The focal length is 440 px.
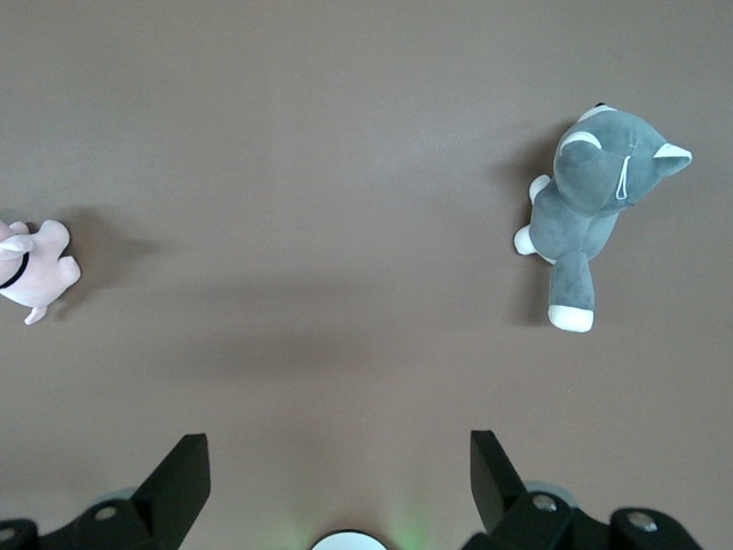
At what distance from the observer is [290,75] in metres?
0.60

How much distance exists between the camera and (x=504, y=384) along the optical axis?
67.0 centimetres

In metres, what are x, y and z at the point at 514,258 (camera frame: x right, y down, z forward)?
(0.210, -0.027, 0.637)

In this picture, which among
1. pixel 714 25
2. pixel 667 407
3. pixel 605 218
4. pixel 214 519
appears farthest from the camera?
pixel 214 519

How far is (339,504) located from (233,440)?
19.9cm

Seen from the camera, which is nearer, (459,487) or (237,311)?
(237,311)

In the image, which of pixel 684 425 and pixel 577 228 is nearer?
pixel 577 228

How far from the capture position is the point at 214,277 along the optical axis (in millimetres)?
649

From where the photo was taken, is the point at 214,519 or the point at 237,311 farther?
the point at 214,519

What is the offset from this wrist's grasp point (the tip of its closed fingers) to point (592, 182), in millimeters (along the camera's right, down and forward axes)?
(257, -163, 321)

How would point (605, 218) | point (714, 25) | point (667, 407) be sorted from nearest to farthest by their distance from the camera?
point (605, 218)
point (714, 25)
point (667, 407)

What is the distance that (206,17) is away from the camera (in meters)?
0.59

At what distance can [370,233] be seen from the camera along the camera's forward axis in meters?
0.64

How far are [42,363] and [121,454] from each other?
0.19 metres

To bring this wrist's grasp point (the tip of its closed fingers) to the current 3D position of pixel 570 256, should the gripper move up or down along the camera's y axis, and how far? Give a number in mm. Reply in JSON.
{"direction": "up", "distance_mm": 86}

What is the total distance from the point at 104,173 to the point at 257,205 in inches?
8.76

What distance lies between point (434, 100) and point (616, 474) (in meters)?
0.64

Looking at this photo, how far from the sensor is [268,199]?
63.0 cm

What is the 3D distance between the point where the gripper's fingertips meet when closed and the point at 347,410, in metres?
0.54

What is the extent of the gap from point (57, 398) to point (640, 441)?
91.1 centimetres

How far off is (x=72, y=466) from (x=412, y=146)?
0.73 m

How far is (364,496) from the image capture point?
2.314 feet

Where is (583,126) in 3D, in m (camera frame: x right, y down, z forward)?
(0.235, -0.165, 0.483)

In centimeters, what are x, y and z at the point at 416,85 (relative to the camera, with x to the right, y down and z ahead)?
(6.4, -26.0, 60.1)

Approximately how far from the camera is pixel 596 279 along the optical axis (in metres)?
0.64

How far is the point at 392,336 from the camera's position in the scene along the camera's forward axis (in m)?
0.66

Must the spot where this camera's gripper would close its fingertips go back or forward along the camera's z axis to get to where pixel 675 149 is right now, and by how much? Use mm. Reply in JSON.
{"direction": "forward", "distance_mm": 301}
